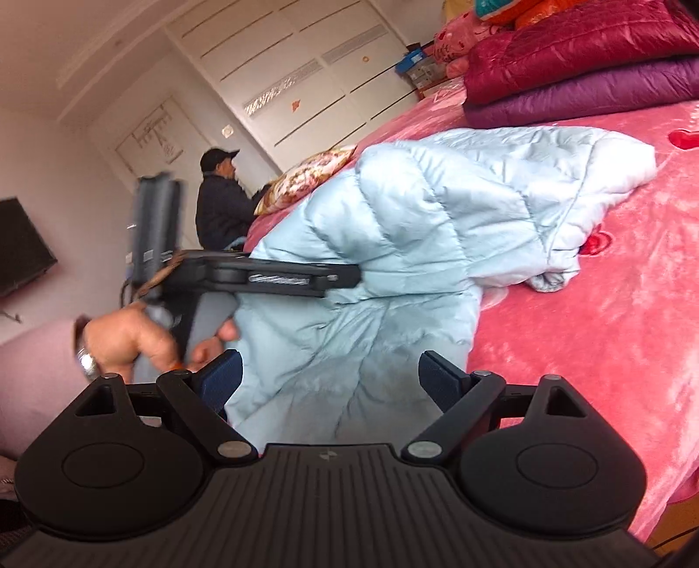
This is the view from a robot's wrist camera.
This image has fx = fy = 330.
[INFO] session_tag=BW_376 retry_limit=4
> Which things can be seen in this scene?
There is a pale blue quilted item, a red cover, folded red and purple padded items, a patterned cushion, a hand holding a black device, a person in a cap, a dark screen-like panel on the wall, and black gripper jaws.
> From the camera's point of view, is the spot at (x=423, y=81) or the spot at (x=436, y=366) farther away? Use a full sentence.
Between the spot at (x=436, y=366) and the spot at (x=423, y=81), the object deeper in the scene is the spot at (x=423, y=81).
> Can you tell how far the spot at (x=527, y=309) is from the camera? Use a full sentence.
Looking through the camera, the spot at (x=527, y=309) is about 0.6 ft away.
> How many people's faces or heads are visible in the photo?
Just one.
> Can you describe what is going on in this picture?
A gripper camera looks out over a bed or platform with a shiny pink-red cover, where a pale blue quilted item is spread out. A hand on the left holds a black device, and a person in dark clothing is in the background. The view is tilted, with pale walls and large white panelled doors behind.
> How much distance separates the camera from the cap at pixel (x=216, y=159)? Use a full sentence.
The distance from the camera to the cap at pixel (x=216, y=159) is 5.7 ft.
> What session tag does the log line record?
The session tag recorded is BW_376.
